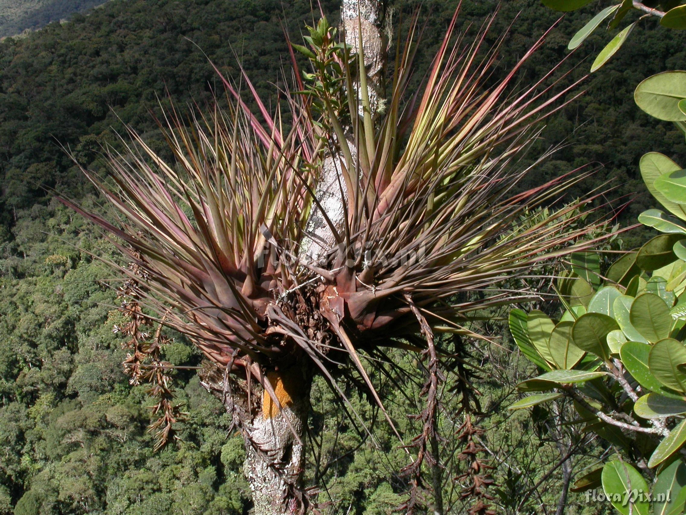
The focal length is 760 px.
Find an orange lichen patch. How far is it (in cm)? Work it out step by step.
Location: (281, 392)
Edge pixels: (265, 417), (291, 371)
Span in pixels = √((291 - 265)² + (417 - 371)²) = 53 px
Real span ≈ 8.9 cm
Distance = focal length · real span / span in pixels = 760 · 8.9 / 53 = 127.6 cm
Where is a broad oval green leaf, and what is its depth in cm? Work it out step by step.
Location: (569, 376)
Edge pixels: (536, 377), (606, 374)
Span in pixels = √((606 - 536)² + (377 - 374)²) = 70 px
Real span ≈ 9.6 cm
Distance = focal length · real span / span in pixels = 760 · 9.6 / 70 = 104.2 cm
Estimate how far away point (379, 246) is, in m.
1.202
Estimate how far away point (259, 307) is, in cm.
120.1
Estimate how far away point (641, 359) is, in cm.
97.7
